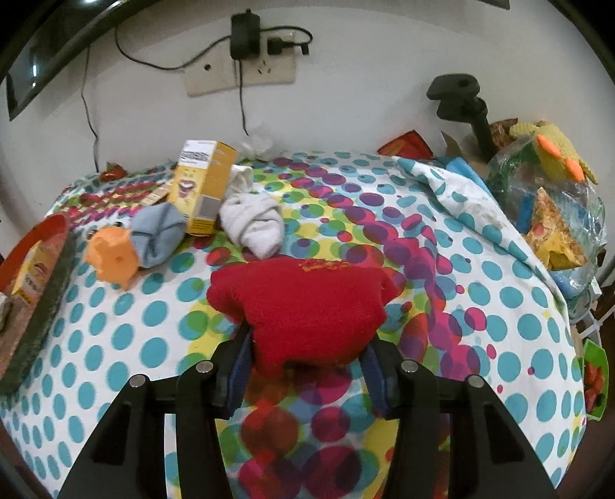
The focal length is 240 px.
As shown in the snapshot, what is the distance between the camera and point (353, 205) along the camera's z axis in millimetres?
272

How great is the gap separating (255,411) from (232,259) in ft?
0.459

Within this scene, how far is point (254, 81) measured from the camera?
28.9cm

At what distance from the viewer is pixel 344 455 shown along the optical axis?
0.355 feet

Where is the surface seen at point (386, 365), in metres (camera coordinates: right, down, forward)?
(0.029, 0.038, 0.076)

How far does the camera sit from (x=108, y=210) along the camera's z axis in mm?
304

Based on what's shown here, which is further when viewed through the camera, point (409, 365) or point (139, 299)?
point (139, 299)

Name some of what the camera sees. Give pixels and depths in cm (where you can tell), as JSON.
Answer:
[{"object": "grey-blue sock", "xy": [157, 232], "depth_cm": 19.5}, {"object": "orange toy", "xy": [113, 259]}, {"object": "white sock", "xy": [253, 220]}, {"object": "black clamp stand", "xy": [465, 103]}, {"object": "knitted yellow toy", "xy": [554, 153]}]

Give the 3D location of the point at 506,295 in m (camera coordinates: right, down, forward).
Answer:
(0.208, 0.036, 0.179)

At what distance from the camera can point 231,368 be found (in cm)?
7.4

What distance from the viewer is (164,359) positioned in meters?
0.148

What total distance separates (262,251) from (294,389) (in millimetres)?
124

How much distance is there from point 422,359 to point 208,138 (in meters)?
0.451

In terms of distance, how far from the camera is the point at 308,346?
94 mm

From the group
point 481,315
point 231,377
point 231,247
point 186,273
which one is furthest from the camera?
point 231,247

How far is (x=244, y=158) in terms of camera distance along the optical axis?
1.205ft

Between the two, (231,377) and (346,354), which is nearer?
(231,377)

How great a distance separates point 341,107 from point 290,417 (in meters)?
0.406
